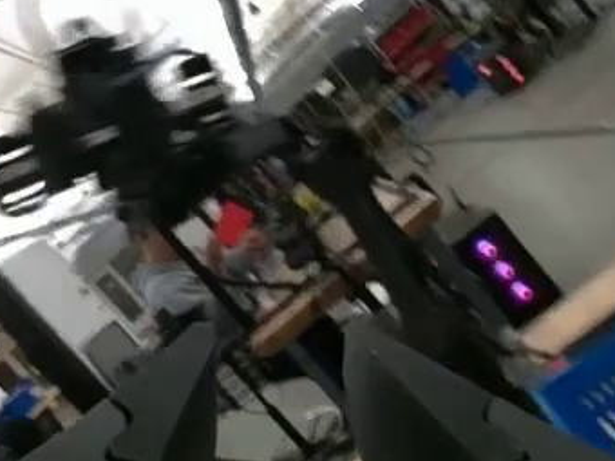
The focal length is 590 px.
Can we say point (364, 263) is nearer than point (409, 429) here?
No

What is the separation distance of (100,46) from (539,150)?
4233mm

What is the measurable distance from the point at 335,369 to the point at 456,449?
82.09 inches

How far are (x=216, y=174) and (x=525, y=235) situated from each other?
10.377ft

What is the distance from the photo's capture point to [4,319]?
25.28 inches

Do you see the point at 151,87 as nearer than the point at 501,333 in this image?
Yes

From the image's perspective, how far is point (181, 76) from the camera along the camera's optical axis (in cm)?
40.2

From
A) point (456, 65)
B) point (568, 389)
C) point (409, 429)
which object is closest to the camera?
point (409, 429)

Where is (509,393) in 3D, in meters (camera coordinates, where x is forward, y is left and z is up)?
(0.692, -0.225, -0.185)

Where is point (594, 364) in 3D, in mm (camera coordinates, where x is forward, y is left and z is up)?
(366, -167, -79)

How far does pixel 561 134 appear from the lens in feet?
13.856

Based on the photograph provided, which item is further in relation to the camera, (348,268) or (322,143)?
(348,268)

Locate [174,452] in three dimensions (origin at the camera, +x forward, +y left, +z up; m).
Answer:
(0.064, 0.015, -0.025)

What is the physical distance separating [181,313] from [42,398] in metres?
3.286

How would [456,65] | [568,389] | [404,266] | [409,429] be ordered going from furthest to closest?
1. [456,65]
2. [404,266]
3. [568,389]
4. [409,429]

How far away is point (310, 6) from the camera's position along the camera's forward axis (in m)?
5.226

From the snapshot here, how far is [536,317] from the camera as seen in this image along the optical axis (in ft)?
8.619

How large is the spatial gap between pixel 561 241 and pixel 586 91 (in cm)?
194.7

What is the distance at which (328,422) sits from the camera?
2.751 meters

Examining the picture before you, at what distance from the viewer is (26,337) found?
646 millimetres

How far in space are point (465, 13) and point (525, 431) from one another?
6.040 metres

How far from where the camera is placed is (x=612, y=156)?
346.2 cm

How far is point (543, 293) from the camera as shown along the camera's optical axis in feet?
8.635
